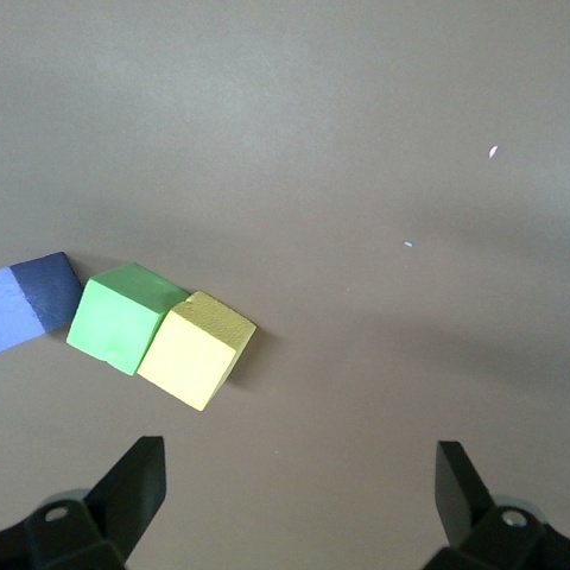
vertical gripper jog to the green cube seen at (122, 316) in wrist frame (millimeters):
up by 26
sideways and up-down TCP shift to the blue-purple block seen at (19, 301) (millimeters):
left by 233, then up by 37
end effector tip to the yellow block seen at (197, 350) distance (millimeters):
206
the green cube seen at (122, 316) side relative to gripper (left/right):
left
